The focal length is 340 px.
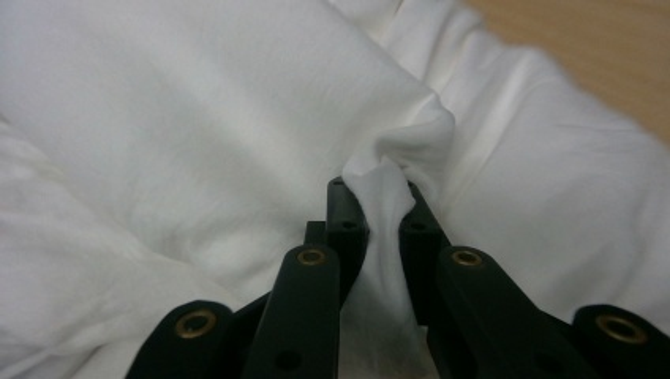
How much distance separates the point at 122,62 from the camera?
153 mm

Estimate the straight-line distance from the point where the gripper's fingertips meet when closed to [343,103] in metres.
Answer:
0.050

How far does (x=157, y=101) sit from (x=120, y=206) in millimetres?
46

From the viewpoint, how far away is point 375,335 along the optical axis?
0.081 meters

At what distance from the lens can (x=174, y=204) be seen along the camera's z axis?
131mm

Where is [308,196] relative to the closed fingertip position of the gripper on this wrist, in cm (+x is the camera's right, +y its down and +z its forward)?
(-1.8, -0.4, 1.6)

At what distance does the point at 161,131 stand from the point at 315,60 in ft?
0.231

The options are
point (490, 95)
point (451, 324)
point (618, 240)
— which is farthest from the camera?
point (490, 95)

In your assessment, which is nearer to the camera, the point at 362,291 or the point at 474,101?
the point at 362,291

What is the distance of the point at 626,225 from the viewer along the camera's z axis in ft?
0.378

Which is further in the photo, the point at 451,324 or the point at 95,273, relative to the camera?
the point at 95,273

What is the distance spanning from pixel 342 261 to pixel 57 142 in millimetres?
148

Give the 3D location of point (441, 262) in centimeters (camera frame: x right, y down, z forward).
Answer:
(2.2, 1.5, 6.9)

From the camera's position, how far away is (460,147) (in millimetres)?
150

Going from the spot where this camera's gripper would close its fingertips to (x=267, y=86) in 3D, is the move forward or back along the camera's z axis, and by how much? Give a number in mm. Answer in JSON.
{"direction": "forward", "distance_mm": 30}

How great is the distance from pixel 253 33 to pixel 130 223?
0.094 metres

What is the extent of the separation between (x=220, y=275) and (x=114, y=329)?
4.3 centimetres

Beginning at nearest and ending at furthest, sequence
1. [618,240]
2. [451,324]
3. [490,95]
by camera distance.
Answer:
[451,324] < [618,240] < [490,95]

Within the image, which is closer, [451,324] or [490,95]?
[451,324]

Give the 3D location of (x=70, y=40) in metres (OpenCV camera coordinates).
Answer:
(-0.123, -0.070, 0.159)

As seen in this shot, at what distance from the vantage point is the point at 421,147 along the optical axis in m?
0.128

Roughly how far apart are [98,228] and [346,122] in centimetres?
11.4

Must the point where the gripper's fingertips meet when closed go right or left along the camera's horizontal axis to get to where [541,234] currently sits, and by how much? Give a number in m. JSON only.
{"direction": "right", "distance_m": 0.066}

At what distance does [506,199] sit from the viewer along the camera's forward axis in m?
0.135

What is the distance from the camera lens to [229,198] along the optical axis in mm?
132

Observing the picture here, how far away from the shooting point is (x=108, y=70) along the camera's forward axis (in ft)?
0.502

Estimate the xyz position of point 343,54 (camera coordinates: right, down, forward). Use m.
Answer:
(0.004, -0.057, 0.145)
